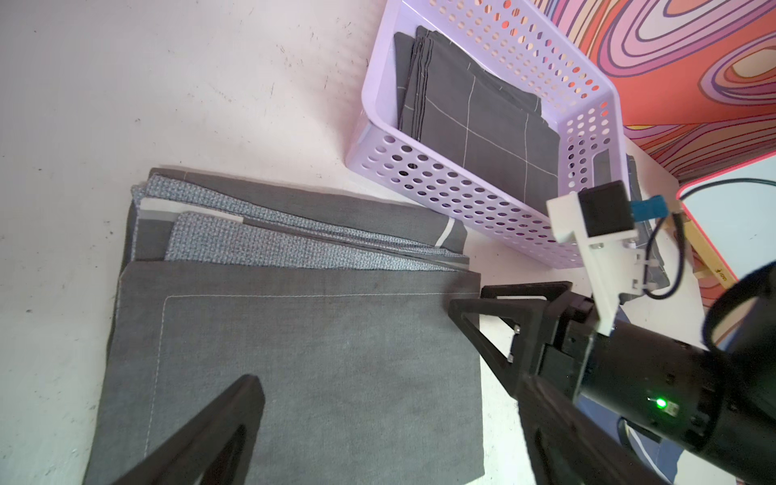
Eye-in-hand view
Are my finger tips less than 29 centimetres off from the dark grey cloth at (359, 356)?
=> Yes.
Sideways distance, fingertips to the lilac basket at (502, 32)? Measure in cm. No need to be exact. Don't use digits.
=> Right: fourteen centimetres.
What's the along-axis gap between the gripper tips and the lilac basket? Measure in cm. No need to be exact. Don't use digits.
=> Thirty-five centimetres.
